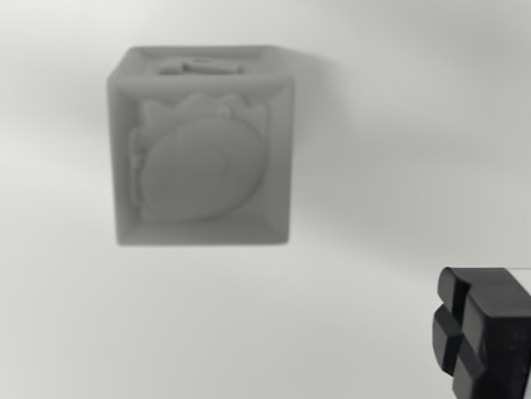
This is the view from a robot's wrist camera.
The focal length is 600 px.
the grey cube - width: 5.3 cm
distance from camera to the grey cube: 17.5 cm
